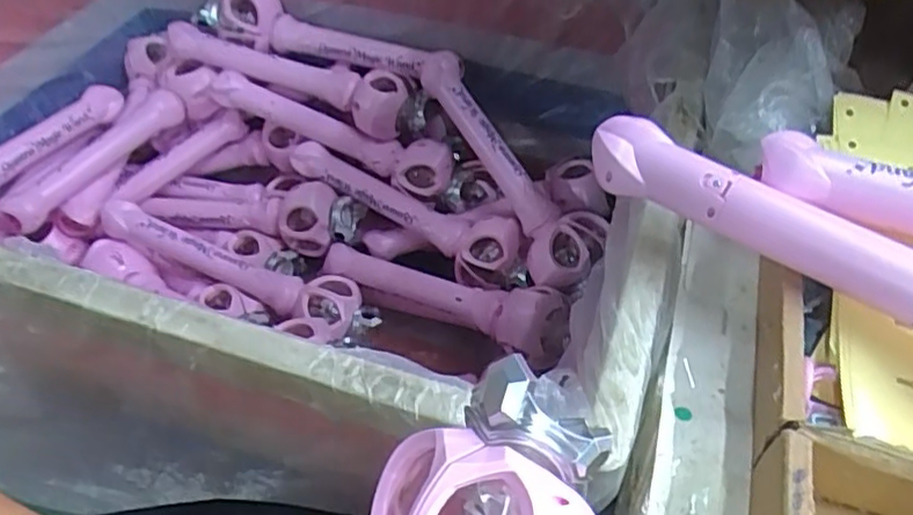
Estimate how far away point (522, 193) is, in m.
0.792
